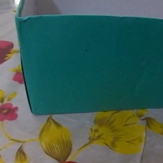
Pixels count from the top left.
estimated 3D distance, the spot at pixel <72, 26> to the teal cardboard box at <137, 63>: 6.7 centimeters.
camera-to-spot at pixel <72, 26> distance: 16.2 centimeters.
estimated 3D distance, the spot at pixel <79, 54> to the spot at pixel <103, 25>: 3.3 centimeters.
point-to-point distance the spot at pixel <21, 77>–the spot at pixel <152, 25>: 17.3 centimeters.
